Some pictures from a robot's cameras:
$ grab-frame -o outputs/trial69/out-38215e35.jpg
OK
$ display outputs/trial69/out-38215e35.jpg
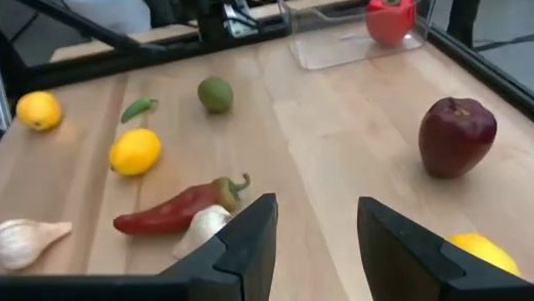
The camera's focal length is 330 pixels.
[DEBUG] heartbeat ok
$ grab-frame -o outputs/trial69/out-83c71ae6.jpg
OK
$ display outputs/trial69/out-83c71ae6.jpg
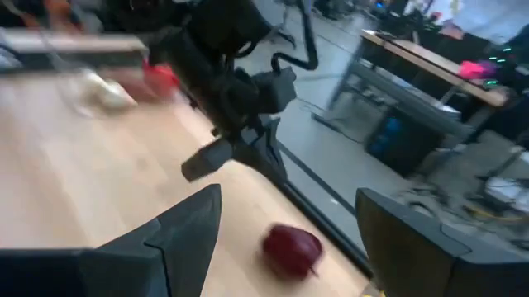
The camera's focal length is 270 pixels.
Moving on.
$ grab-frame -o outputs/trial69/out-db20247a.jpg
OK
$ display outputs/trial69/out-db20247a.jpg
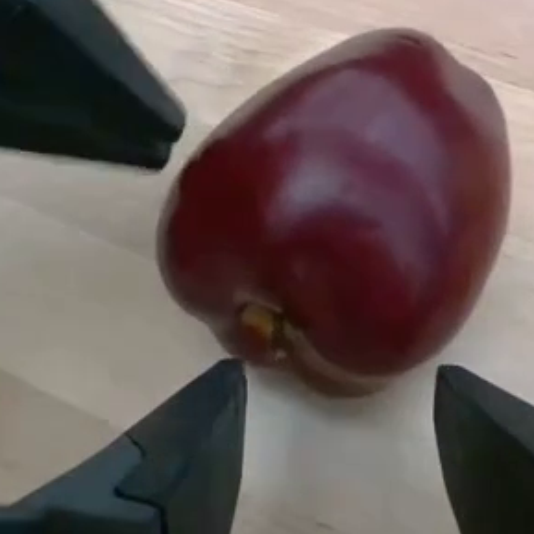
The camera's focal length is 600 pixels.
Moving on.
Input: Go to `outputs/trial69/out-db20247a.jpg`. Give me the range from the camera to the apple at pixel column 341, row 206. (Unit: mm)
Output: It's about 109 mm away.
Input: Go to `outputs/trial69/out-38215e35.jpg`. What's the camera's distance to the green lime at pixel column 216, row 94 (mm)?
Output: Its depth is about 475 mm.
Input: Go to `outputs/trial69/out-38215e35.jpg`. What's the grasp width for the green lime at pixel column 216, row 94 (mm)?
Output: 50 mm
